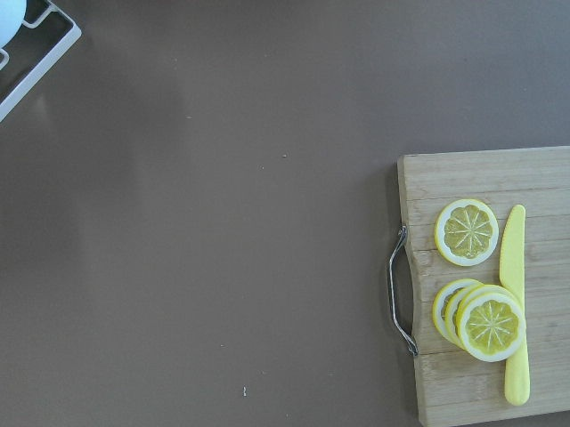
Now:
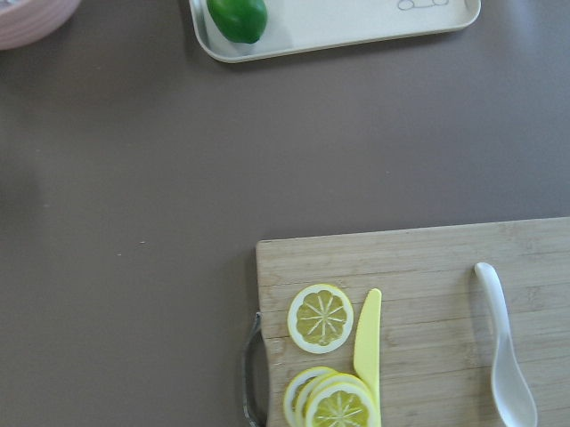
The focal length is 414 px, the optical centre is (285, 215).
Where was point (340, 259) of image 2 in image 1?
[485, 174]
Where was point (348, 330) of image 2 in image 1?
[494, 244]
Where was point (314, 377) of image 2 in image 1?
[462, 288]
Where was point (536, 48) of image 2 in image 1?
out of view
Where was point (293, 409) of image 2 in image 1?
[443, 317]
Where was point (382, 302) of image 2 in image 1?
[526, 219]
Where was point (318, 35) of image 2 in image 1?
out of view
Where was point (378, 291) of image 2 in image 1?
[522, 207]
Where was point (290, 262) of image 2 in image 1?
[436, 177]
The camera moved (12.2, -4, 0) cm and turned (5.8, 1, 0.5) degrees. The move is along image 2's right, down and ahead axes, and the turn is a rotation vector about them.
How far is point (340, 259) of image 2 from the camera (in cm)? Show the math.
In image 1: (485, 174)
Lens distortion: small
Corrected for the turn = (485, 174) rotated by (-5.8, -1, -0.5) degrees = (475, 215)
Disparity in x = 475 - 340 = 135 px
Pixels from centre = 475 - 285 = 190 px
Depth = (focal length * move right - pixels from centre * move ahead) / disparity = (414 * 12.2 - 190 * 0) / 135 = (5050.8 - 0) / 135 = 5050.8 / 135 = 37.4 cm
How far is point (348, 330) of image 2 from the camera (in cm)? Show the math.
In image 1: (494, 244)
Lens distortion: small
Corrected for the turn = (494, 244) rotated by (-5.8, -1, -0.5) degrees = (488, 284)
Disparity in x = 488 - 348 = 140 px
Pixels from centre = 488 - 285 = 203 px
Depth = (focal length * move right - pixels from centre * move ahead) / disparity = (414 * 12.2 - 203 * 0) / 140 = (5050.8 - 0) / 140 = 5050.8 / 140 = 36.1 cm
